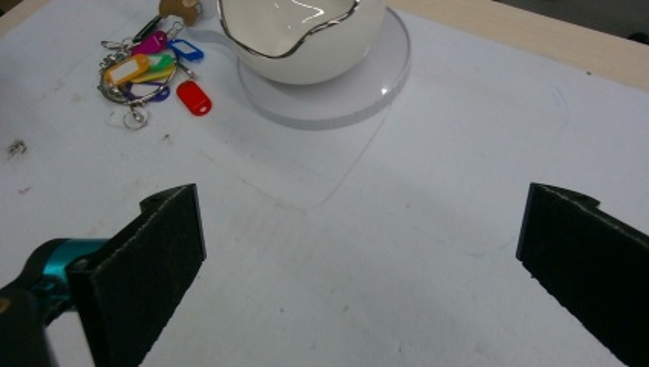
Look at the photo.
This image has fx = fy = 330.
Operator: how about pixel (x=626, y=291), is it farther than 3 cm from the camera
Format: JSON
Robot: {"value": true}
Operator: the camera and pixel (x=531, y=326) more than 30 cm apart? Format: JSON
Robot: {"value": false}
Operator: How far apart are pixel (x=531, y=326) and pixel (x=505, y=237) in real space, point to point? (in centimeters) Format: JSON
Robot: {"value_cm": 5.8}
Operator: Distance of pixel (x=74, y=115) from the lens? (in centimeters) Format: JSON
Robot: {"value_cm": 33.7}
Operator: Am I right that pixel (x=140, y=184) is closer to the camera than pixel (x=398, y=268), or not? Format: JSON
Robot: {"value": false}
Operator: distance camera pixel (x=323, y=182)
(in centimeters) Format: JSON
Robot: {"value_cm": 27.0}
Operator: 10 cm: is pixel (x=505, y=237) farther than that from the camera? Format: JSON
Robot: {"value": true}
